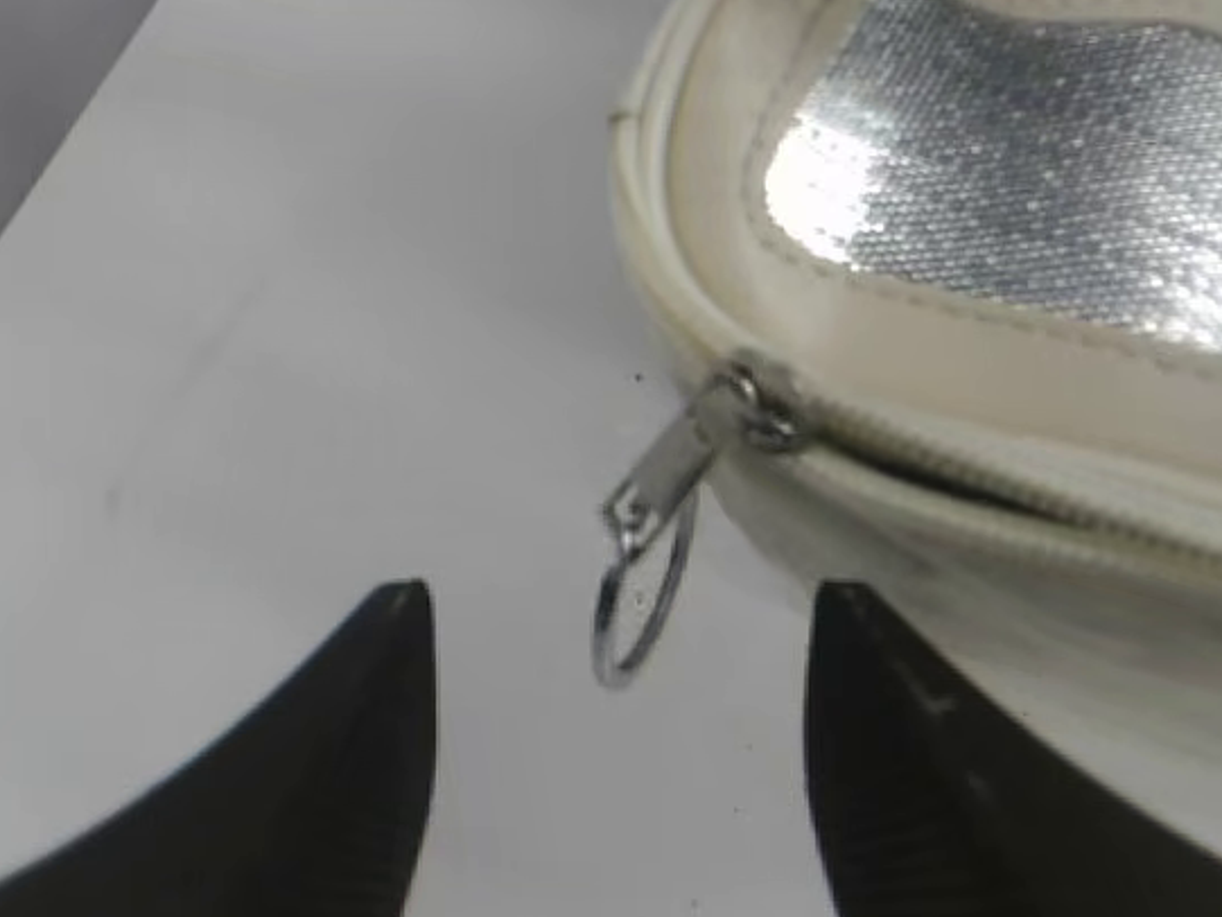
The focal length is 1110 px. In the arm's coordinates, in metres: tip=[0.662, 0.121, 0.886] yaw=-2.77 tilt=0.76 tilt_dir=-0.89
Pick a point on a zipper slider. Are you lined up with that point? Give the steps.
Zipper slider: at (742, 407)
Where the gripper would land if lowered vertically: (768, 720)
Error right in the image ≈ 0.016 m (as if seen from straight overhead; perspective puts the point's pixel left of the landing spot)
Error up in the image ≈ 0.027 m
Image right, in the arm's axes = (cos(yaw), sin(yaw)) = (cos(-2.77), sin(-2.77)) = (-0.932, -0.363)
Image up, in the arm's axes = (-sin(yaw), cos(yaw)) = (0.363, -0.932)
Move = error right × image right + error up × image up = 0.016 × (-0.932, -0.363) + 0.027 × (0.363, -0.932) = (-0.005, -0.031) m
Target = tip + move = (0.662, 0.121) + (-0.005, -0.031) = (0.657, 0.090) m
Length of the move = √((-0.005)² + (-0.031)²) = 0.031 m
Lined up (within 0.02 m)? 0.031 ≥ 0.02, so no
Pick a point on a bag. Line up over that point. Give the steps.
Bag: at (963, 193)
Where the gripper would land if lowered vertically: (768, 720)
Error right in the image ≈ 0.041 m
Error up in the image ≈ 0.053 m
Image right, in the arm's axes = (cos(yaw), sin(yaw)) = (cos(-2.77), sin(-2.77)) = (-0.932, -0.363)
Image up, in the arm's axes = (-sin(yaw), cos(yaw)) = (0.363, -0.932)
Move = error right × image right + error up × image up = 0.041 × (-0.932, -0.363) + 0.053 × (0.363, -0.932) = (-0.019, -0.064) m
Target = tip + move = (0.662, 0.121) + (-0.019, -0.064) = (0.643, 0.057) m
Length of the move = √((-0.019)² + (-0.064)²) = 0.067 m
Already lined up (within 0.02 m)? 0.067 ≥ 0.02, so no
